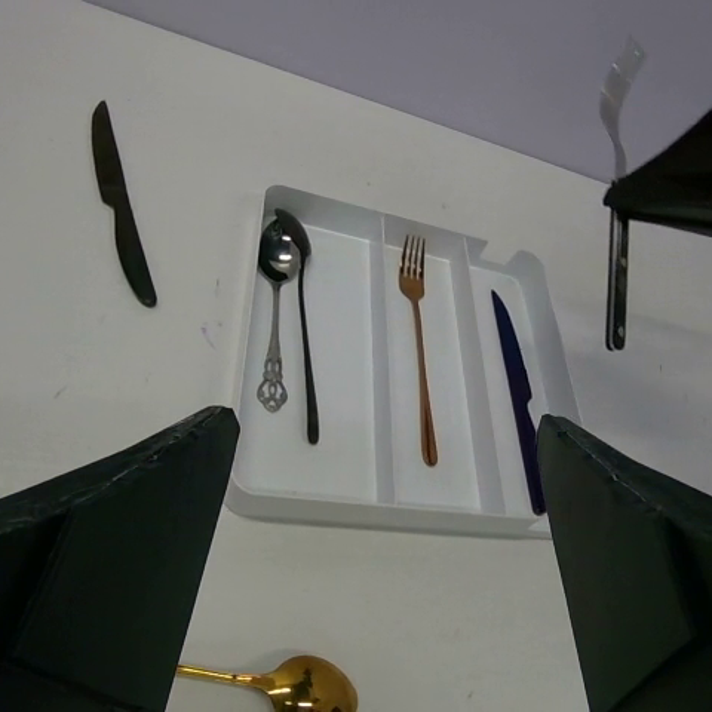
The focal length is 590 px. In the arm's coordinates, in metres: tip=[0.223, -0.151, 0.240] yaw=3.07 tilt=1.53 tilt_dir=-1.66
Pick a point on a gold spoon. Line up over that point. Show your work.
Gold spoon: at (306, 683)
Going straight down, the gripper lands at: (220, 620)
Offset right in the image ≈ 0.048 m
Offset up in the image ≈ -0.029 m
Image right, in the arm's axes = (cos(yaw), sin(yaw)) = (cos(3.07), sin(3.07)) = (-0.997, 0.072)
Image up, in the arm's axes = (-sin(yaw), cos(yaw)) = (-0.072, -0.997)
Move = offset right × image right + offset up × image up = 0.048 × (-0.997, 0.072) + (-0.029) × (-0.072, -0.997) = (-0.046, 0.032) m
Goal = tip + move = (0.223, -0.151) + (-0.046, 0.032) = (0.177, -0.119) m
Length of the move = √((-0.046)² + 0.032²) = 0.056 m
Lined up before moving (within 0.02 m)? 0.056 ≥ 0.02, so no
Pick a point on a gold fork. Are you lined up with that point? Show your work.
Gold fork: at (414, 248)
Going straight down, the gripper lands at: (220, 620)
Offset right in the image ≈ 0.104 m
Offset up in the image ≈ 0.318 m
Image right, in the arm's axes = (cos(yaw), sin(yaw)) = (cos(3.07), sin(3.07)) = (-0.997, 0.072)
Image up, in the arm's axes = (-sin(yaw), cos(yaw)) = (-0.072, -0.997)
Move = offset right × image right + offset up × image up = 0.104 × (-0.997, 0.072) + 0.318 × (-0.072, -0.997) = (-0.127, -0.310) m
Goal = tip + move = (0.223, -0.151) + (-0.127, -0.310) = (0.096, -0.461) m
Length of the move = √((-0.127)² + (-0.310)²) = 0.335 m
Lined up (within 0.02 m)? 0.335 ≥ 0.02, so no
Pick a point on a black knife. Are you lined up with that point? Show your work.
Black knife: at (107, 163)
Going straight down, the gripper lands at: (220, 620)
Offset right in the image ≈ -0.152 m
Offset up in the image ≈ 0.318 m
Image right, in the arm's axes = (cos(yaw), sin(yaw)) = (cos(3.07), sin(3.07)) = (-0.997, 0.072)
Image up, in the arm's axes = (-sin(yaw), cos(yaw)) = (-0.072, -0.997)
Move = offset right × image right + offset up × image up = -0.152 × (-0.997, 0.072) + 0.318 × (-0.072, -0.997) = (0.129, -0.328) m
Goal = tip + move = (0.223, -0.151) + (0.129, -0.328) = (0.352, -0.479) m
Length of the move = √(0.129² + (-0.328)²) = 0.352 m
Lined up (within 0.02 m)? 0.352 ≥ 0.02, so no
